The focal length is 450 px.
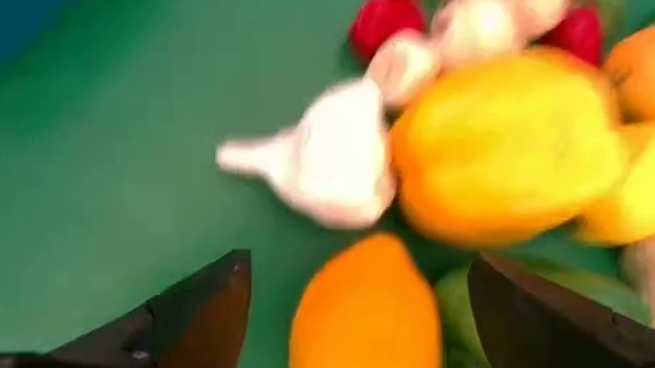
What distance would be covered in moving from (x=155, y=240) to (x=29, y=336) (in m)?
0.059

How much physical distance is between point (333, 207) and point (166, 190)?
0.247 ft

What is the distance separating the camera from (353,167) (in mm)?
163

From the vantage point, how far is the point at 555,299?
76mm

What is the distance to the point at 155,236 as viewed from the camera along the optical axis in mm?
185

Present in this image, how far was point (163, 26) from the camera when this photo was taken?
0.656ft

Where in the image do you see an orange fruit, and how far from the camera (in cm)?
(366, 335), 14.4 cm

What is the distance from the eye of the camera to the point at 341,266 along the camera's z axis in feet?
0.526

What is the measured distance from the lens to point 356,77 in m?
0.223

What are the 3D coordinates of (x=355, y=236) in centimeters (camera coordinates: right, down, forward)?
(1.3, 2.5, 20.9)

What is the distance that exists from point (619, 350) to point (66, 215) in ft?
0.613

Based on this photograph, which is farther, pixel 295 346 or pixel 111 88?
pixel 111 88

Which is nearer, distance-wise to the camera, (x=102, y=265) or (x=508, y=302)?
(x=508, y=302)

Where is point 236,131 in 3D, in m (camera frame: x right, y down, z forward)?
(-0.042, -0.024, 0.202)

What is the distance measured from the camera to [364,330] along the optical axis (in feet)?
0.475

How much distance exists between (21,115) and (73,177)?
0.109ft

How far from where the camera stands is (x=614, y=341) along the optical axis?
0.064 m

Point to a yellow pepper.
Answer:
(504, 142)
